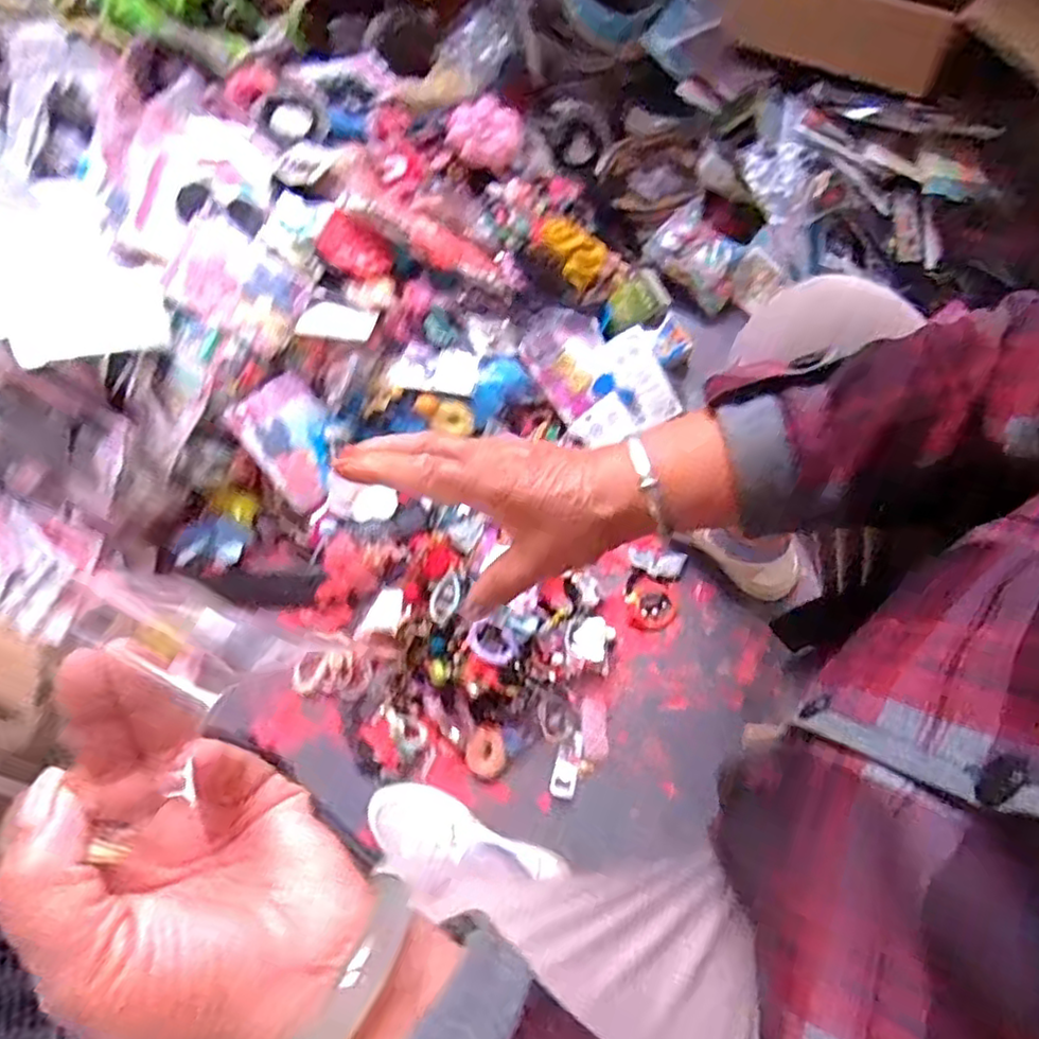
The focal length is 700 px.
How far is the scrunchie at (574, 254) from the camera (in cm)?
90.5
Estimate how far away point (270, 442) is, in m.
0.85
